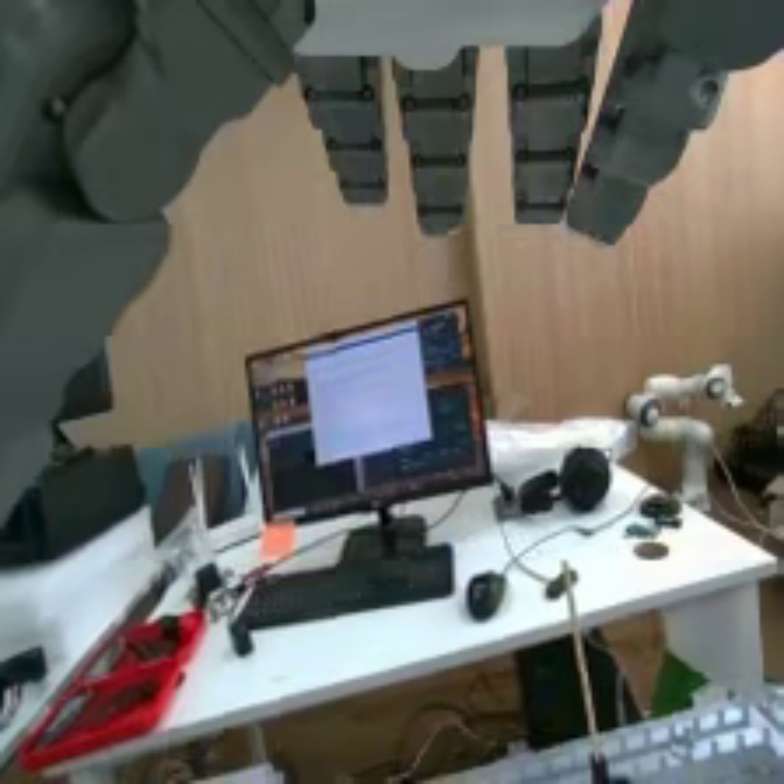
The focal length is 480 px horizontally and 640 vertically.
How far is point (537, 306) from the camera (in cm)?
252.3
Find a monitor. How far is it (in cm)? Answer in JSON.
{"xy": [383, 414], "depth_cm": 110.4}
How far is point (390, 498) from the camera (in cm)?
109.7
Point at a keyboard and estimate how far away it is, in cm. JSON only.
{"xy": [348, 586], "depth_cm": 97.1}
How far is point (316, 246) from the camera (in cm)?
262.2
